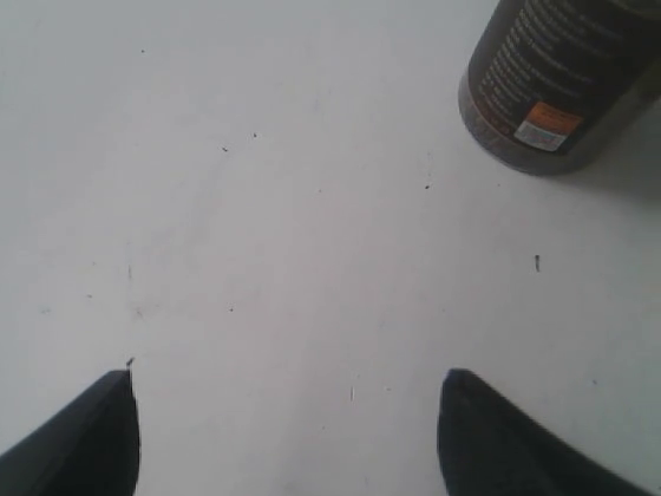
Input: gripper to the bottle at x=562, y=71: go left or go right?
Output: right
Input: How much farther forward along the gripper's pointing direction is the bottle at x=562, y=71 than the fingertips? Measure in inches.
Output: approximately 4.5 inches
